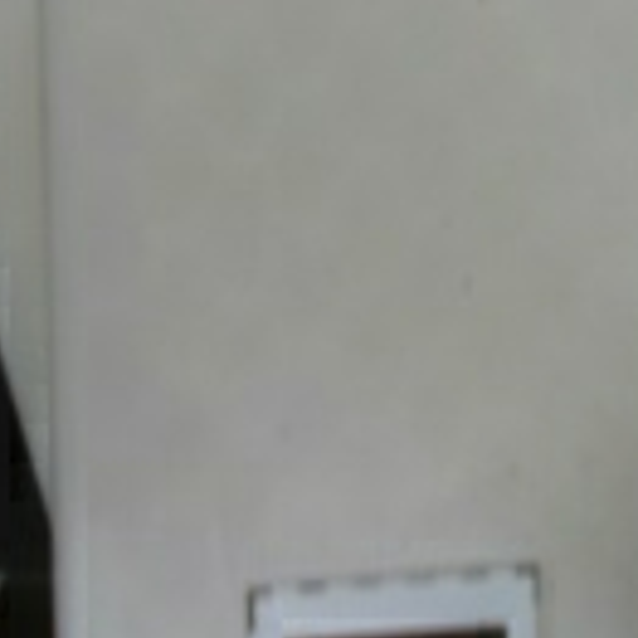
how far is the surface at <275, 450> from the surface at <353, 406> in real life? 1.1 centimeters
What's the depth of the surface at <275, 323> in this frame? 9.9 centimeters
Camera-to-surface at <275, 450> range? 10.0 centimeters
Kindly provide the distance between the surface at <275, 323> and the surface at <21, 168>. 3.4 centimeters
